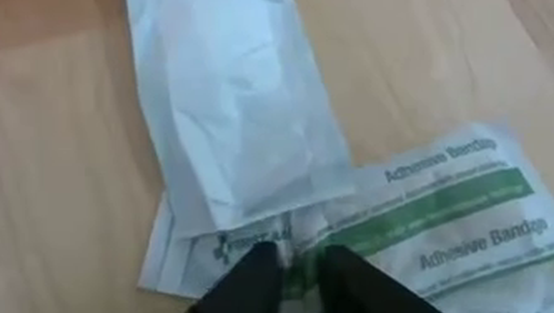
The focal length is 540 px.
Pick the farther one: the surface at (x=521, y=84) or the surface at (x=375, y=109). Use a full sentence. -> Between the surface at (x=521, y=84) and the surface at (x=375, y=109), the object deeper in the scene is the surface at (x=521, y=84).
I'd like the distance from the camera to the surface at (x=165, y=237). Use a full sentence. -> The surface at (x=165, y=237) sits 10.8cm from the camera.
Is the surface at (x=44, y=287) in excess of 21cm from the lens? -> no
What is the Euclidean distance between the surface at (x=521, y=84) and the surface at (x=45, y=110)? Use a full sentence. -> Measured in 3D, the distance from the surface at (x=521, y=84) to the surface at (x=45, y=110) is 12.0cm.
What's the distance to the surface at (x=45, y=110) from the camera position? Use a full sentence. -> The depth of the surface at (x=45, y=110) is 11.3cm.
quick q: the surface at (x=308, y=237) under 24cm from the cam? -> yes
